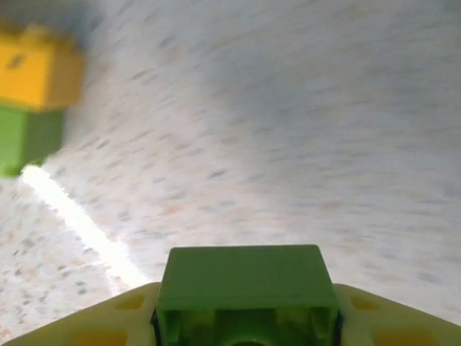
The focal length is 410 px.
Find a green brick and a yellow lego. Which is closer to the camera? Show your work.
Green brick: pixel (246, 312), depth ~ 7.8 cm
Yellow lego: pixel (29, 68), depth ~ 12.3 cm
Comparison: 7.8 < 12.3
Closer to the camera: green brick
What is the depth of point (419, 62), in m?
0.16
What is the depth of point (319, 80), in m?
0.16
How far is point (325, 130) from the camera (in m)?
0.16
